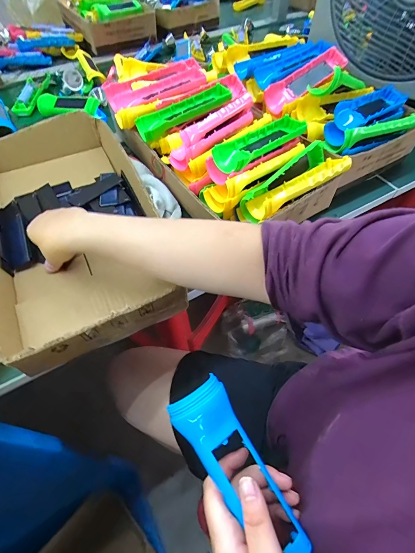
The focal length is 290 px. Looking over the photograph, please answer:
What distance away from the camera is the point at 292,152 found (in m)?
0.426

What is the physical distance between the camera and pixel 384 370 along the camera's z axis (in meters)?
0.214

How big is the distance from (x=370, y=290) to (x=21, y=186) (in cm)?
54.9

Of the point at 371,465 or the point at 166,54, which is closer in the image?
the point at 371,465

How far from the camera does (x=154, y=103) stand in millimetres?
472

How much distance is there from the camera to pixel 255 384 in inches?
18.84

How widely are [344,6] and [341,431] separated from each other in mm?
759

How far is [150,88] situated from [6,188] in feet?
0.982

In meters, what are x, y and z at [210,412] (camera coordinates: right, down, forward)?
(0.003, 0.112, 0.241)

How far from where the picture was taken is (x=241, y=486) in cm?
22.3

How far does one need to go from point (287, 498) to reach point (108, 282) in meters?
0.315

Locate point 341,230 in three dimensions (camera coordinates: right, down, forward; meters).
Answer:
(0.107, -0.036, 0.232)

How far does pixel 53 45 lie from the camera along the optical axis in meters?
0.879

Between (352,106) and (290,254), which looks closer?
(290,254)

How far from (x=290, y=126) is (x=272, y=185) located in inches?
4.23

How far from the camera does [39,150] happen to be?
543 mm

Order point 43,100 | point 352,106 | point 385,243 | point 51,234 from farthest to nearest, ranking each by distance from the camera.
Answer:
point 43,100 → point 352,106 → point 51,234 → point 385,243

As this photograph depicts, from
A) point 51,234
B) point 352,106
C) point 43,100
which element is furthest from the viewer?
point 43,100

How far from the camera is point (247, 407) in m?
0.451

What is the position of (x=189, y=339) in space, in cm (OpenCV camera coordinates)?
(-6.2, 21.9, 102.1)

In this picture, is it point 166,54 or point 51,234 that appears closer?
point 51,234

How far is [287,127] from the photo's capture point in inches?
17.75

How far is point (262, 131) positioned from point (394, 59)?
390 millimetres
